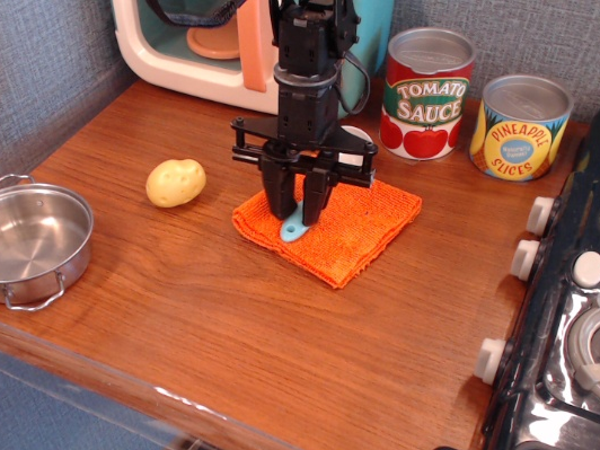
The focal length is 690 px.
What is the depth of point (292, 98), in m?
0.433
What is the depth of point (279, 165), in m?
0.464
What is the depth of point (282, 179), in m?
0.478
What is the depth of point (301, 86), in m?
0.417
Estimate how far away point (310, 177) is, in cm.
46.0
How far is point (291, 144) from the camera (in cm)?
45.1
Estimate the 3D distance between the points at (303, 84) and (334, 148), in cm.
5.0
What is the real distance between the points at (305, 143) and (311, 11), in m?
0.081
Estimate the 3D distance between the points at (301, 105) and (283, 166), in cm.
4.9
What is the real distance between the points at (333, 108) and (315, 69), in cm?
5.0
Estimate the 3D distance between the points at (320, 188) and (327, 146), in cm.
3.1
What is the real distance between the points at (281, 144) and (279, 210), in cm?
4.7
